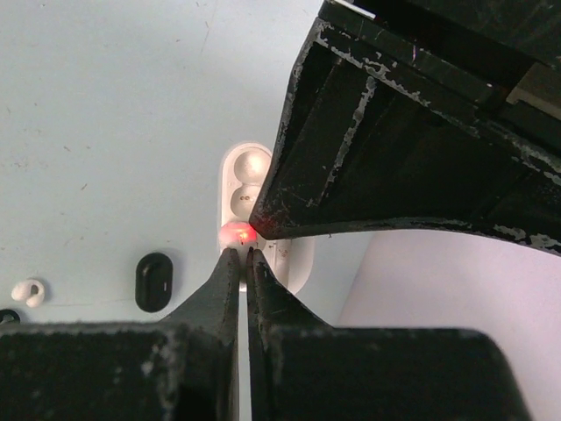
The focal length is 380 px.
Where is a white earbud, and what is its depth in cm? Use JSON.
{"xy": [29, 291], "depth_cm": 33.3}
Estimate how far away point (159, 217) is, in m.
0.395
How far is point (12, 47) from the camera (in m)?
0.282
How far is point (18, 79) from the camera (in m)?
0.291
